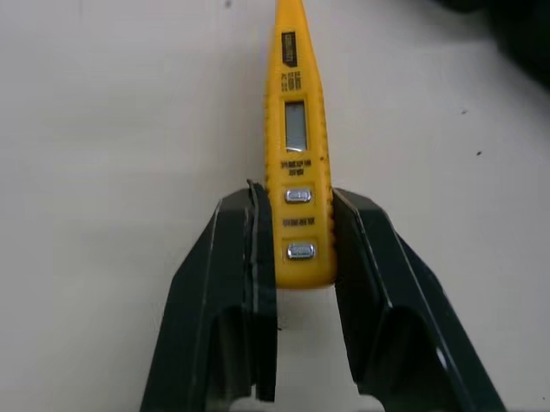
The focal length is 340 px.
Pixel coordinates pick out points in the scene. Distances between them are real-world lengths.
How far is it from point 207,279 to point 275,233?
29mm

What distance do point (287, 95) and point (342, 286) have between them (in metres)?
0.059

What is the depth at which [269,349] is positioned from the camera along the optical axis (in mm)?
63

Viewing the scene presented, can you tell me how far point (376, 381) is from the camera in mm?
67

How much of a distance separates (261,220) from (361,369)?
0.121 feet

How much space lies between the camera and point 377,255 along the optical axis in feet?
0.213

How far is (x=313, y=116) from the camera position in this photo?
0.327ft

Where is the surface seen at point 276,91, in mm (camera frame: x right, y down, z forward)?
(0, -35, 105)

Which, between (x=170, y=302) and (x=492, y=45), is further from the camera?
(x=492, y=45)

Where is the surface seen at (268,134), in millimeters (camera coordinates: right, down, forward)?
(-2, -21, 101)

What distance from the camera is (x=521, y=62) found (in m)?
0.144

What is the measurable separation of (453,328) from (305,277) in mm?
34

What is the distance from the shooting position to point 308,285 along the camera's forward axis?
82 millimetres

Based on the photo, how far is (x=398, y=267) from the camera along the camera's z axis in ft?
0.208

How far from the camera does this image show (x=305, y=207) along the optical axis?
89 millimetres

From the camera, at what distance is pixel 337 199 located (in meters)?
0.087

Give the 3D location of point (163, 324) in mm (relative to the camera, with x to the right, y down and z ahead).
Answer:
(-19, 20, 56)

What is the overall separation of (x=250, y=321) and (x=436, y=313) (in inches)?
1.27

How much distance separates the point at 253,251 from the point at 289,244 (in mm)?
20
